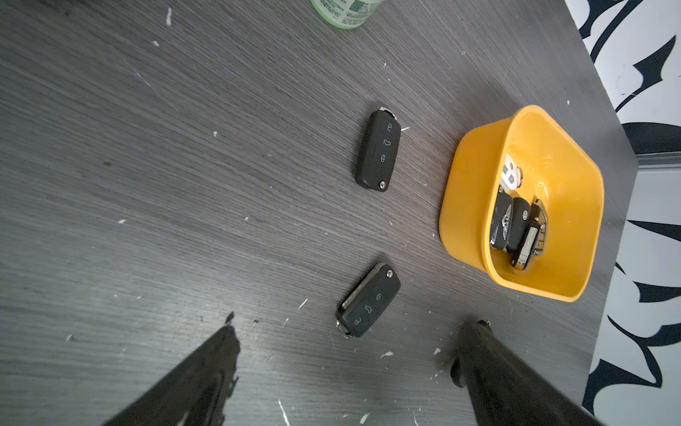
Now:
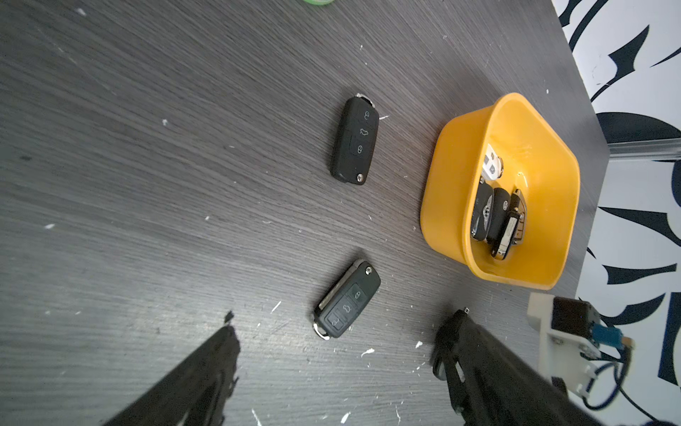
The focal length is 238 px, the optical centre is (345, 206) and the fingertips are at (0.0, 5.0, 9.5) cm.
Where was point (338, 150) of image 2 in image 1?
[363, 158]
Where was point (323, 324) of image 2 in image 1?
[345, 323]
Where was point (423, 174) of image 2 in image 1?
[442, 183]
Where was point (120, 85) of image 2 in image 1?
[182, 102]
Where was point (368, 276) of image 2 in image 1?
[389, 279]
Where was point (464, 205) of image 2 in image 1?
[483, 213]
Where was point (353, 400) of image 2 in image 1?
[372, 402]
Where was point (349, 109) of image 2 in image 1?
[373, 121]
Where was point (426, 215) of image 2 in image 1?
[445, 222]
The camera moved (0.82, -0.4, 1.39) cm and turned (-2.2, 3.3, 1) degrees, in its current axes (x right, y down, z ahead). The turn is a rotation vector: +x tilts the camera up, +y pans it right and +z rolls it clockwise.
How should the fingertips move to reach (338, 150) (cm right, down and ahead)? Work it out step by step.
Same point in image 1: (363, 158)
Lens distortion: small
With the camera's turn undone = (363, 158) rotated by (2.2, -3.3, -1) degrees = (348, 148)
Shift in x = 348 − 338 = 10 px
Pixels from centre = 348 − 345 = 3 px
Depth = (focal length × move right − pixels from centre × move ahead) / shift = (238 × 0.82 − 3 × 1.39) / 10 = (195.16 − 4.17) / 10 = 190.99 / 10 = 19.1 cm
Right of the camera ≈ -0.6 cm
Down from the camera ≈ -4.2 cm
Offset = (right, down, depth) − fingertips = (-0.6, -4.2, 19.1) − (0.0, 5.0, 9.5) = (-0.6, -9.2, 9.6) cm
Between the fingers? no
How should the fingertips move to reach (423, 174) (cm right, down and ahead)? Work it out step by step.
Same point in image 1: (442, 183)
Lens distortion: small
With the camera's turn undone = (442, 183) rotated by (2.2, -3.3, -1) degrees = (426, 173)
Shift in x = 426 − 423 = 3 px, too small to triangulate
Estimated depth ≈ 25.6 cm
Right of the camera ≈ 8.3 cm
Down from the camera ≈ -3.1 cm
Offset = (right, down, depth) − fingertips = (8.3, -3.1, 25.6) − (0.0, 5.0, 9.5) = (8.3, -8.1, 16.1) cm
Between the fingers? no
